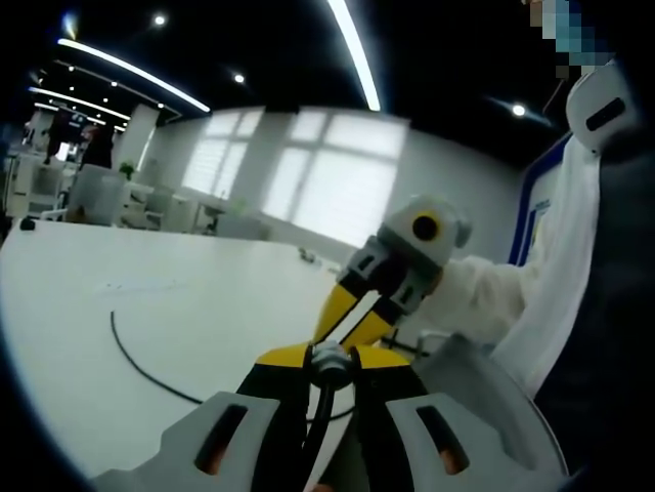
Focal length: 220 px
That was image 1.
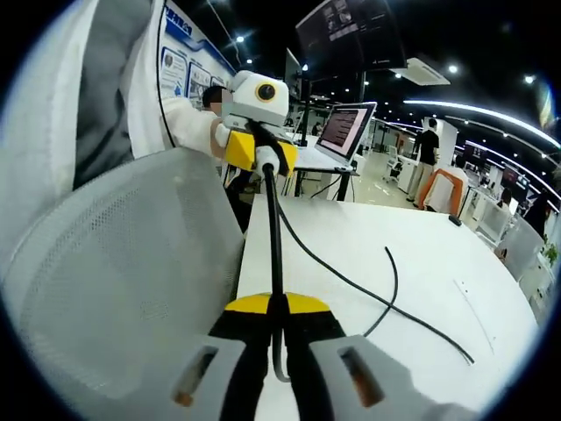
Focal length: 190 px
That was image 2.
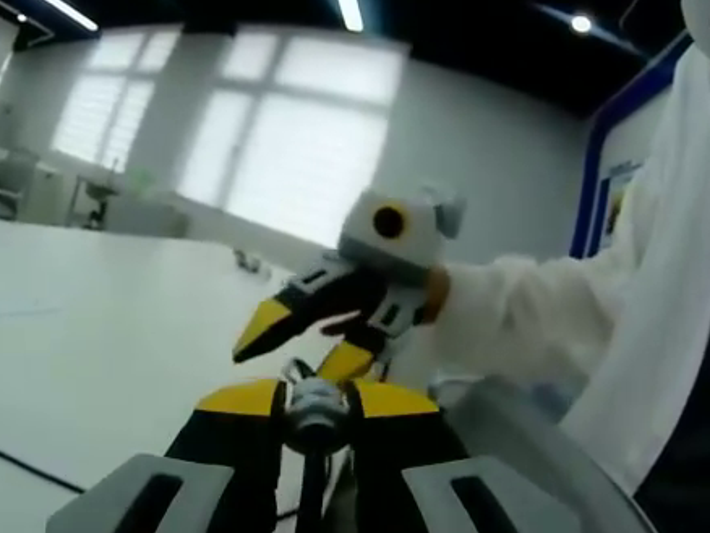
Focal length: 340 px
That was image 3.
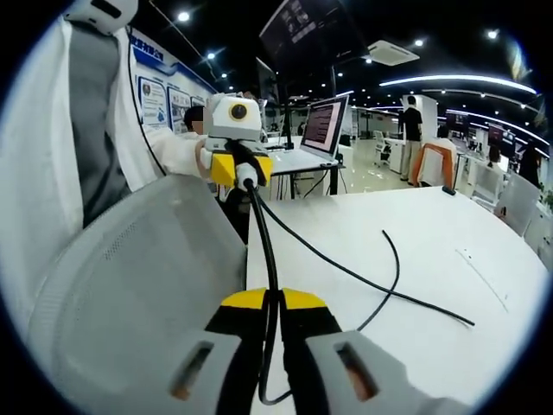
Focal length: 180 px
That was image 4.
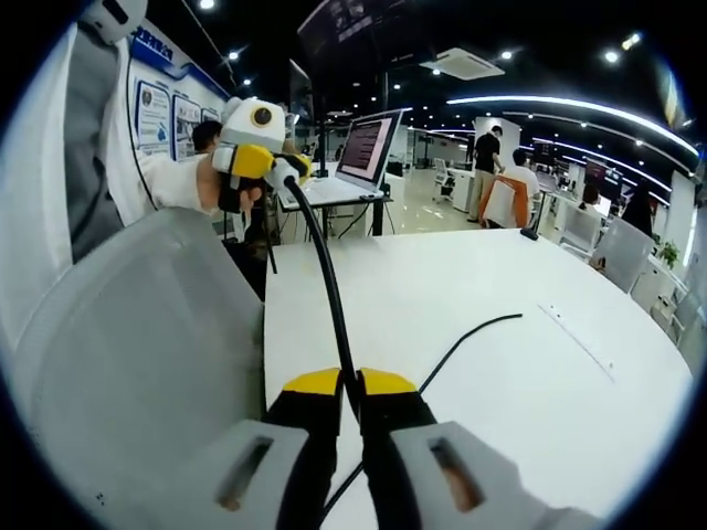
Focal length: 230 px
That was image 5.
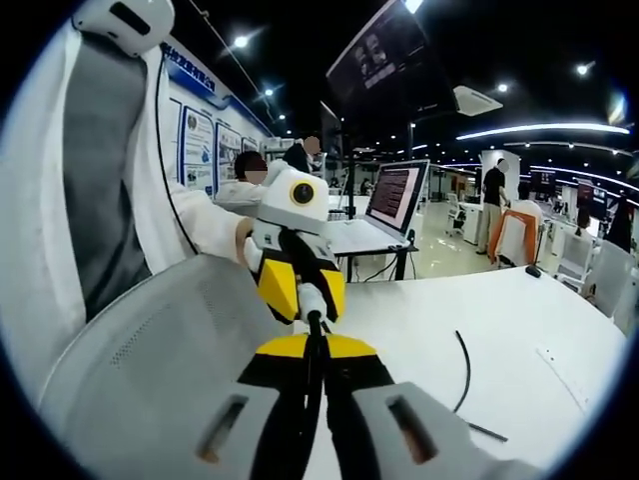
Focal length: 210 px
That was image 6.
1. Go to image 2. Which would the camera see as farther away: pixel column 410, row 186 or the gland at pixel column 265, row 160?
pixel column 410, row 186
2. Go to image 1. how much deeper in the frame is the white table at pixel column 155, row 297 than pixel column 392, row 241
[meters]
0.20
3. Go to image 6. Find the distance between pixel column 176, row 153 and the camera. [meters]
1.53
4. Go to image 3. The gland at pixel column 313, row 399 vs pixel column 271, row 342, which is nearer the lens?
gland at pixel column 313, row 399
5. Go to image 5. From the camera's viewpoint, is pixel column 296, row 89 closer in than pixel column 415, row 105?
Yes
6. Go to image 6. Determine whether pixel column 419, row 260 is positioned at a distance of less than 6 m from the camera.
Yes
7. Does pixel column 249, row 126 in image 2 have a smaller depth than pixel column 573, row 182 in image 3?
Yes
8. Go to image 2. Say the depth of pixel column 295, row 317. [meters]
0.08
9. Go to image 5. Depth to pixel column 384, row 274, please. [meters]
0.53
